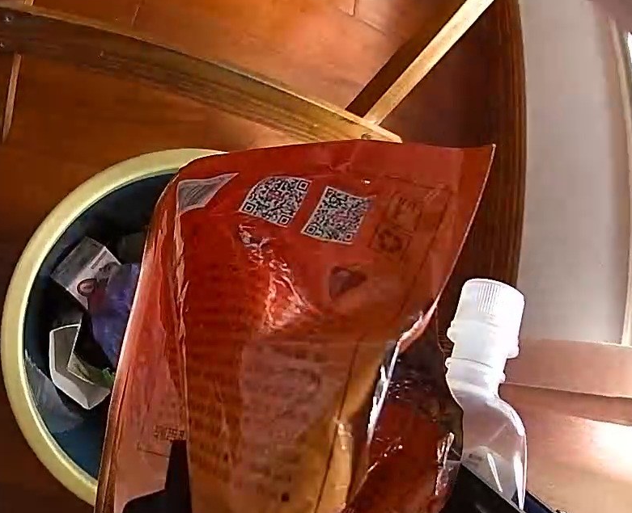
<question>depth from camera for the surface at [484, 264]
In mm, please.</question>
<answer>~773 millimeters.</answer>
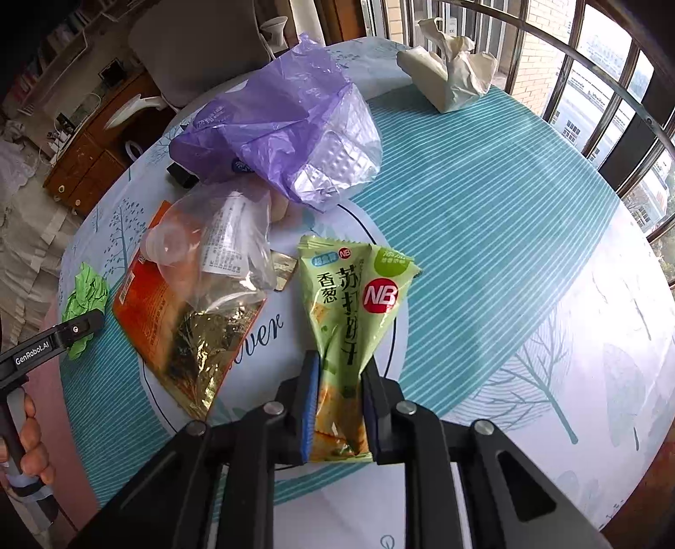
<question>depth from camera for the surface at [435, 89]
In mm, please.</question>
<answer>~154 millimeters.</answer>
